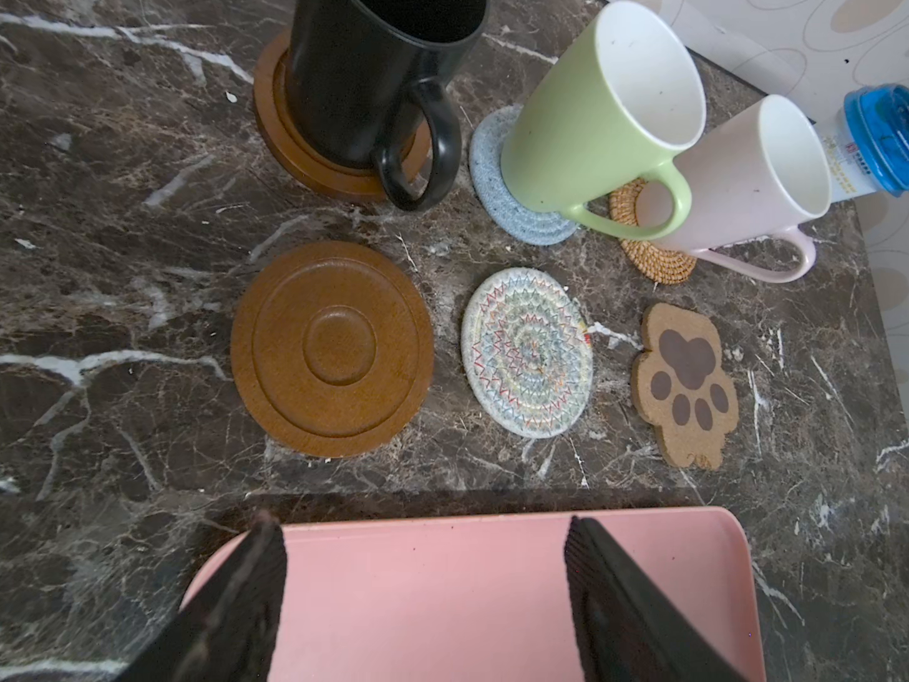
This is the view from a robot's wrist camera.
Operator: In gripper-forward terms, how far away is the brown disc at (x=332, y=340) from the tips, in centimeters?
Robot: Approximately 13.3 centimeters.
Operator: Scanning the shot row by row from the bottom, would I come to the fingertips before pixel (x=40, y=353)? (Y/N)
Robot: Y.
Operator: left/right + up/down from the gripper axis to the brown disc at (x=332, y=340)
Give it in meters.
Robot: Aligning the claw with the brown disc at (x=332, y=340) in the gripper's own frame takes 0.050 meters to the left and 0.030 meters down.
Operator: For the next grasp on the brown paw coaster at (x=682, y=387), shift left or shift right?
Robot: Pretty sure it's right.
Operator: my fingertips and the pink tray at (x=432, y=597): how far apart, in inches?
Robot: I'd put it at 6.3 inches.
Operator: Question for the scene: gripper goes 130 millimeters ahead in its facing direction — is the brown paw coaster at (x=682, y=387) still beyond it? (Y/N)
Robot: Y
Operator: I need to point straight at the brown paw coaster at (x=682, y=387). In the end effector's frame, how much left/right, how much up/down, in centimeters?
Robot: It's 20.5 centimeters to the right and 11.6 centimeters down.
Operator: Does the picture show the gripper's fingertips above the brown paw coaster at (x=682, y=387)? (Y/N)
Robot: N.
